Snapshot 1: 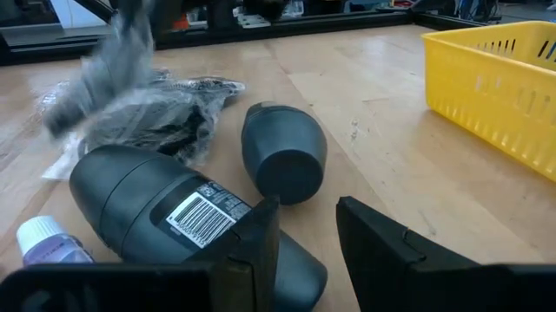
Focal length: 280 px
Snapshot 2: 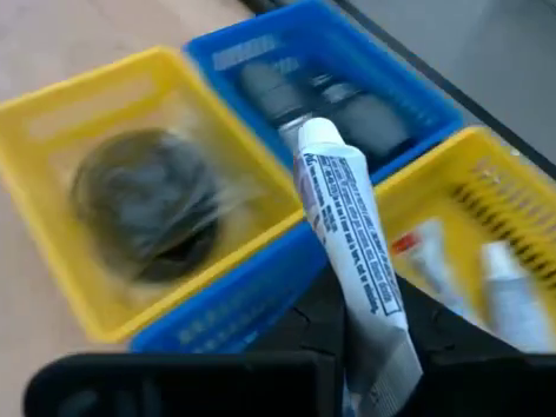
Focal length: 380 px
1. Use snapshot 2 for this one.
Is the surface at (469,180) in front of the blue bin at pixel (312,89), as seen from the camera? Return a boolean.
True
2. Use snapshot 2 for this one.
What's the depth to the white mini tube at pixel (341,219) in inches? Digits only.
3.0
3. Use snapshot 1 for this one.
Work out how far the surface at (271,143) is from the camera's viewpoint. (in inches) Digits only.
5.1
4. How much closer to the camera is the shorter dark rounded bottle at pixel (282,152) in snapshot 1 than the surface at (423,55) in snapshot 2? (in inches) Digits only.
57.7
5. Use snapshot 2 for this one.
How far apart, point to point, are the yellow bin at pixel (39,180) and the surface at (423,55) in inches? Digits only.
66.4
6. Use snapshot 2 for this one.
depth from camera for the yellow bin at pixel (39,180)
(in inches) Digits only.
8.9
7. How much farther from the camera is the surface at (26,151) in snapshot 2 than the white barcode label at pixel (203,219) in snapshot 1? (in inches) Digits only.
4.7
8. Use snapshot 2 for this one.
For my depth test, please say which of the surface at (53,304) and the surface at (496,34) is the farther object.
surface at (496,34)
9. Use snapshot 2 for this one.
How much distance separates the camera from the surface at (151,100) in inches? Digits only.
9.7
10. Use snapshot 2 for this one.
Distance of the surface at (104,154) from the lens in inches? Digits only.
9.4
